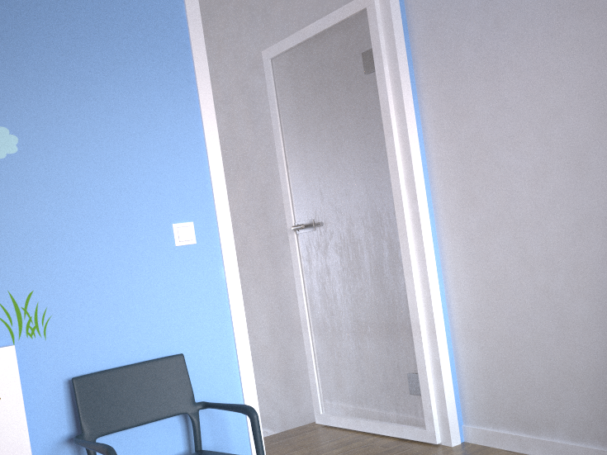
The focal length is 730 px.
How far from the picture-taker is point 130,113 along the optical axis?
8.52 ft

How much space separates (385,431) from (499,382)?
729mm

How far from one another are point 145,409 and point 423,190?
155cm

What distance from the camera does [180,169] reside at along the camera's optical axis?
2.67m

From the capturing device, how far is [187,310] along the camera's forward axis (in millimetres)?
2626

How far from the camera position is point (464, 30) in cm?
303

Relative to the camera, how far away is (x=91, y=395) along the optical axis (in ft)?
7.69

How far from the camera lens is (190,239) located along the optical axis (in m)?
2.65

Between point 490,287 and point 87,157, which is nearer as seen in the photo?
point 87,157

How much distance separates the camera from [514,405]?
2984mm

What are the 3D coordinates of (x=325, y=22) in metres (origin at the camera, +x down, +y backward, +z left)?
(-0.99, -3.60, -0.11)

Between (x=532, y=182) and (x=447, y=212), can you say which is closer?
(x=532, y=182)

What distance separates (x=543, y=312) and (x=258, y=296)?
2.33 meters

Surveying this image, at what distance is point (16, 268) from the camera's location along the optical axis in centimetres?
235

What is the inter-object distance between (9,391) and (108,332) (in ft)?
1.22

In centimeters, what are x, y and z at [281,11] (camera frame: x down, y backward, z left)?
(-121, -419, 12)

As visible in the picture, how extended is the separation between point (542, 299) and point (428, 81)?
3.56 ft

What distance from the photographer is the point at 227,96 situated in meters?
4.85

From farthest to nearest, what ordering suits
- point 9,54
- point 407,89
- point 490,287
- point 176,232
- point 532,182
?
point 407,89, point 490,287, point 532,182, point 176,232, point 9,54

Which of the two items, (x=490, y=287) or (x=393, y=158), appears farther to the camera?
(x=393, y=158)

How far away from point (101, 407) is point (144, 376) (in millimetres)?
178

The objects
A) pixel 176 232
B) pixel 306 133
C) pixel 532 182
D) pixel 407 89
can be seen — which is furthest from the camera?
pixel 306 133

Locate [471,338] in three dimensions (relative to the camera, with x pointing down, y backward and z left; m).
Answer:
(0.49, -3.17, -0.74)
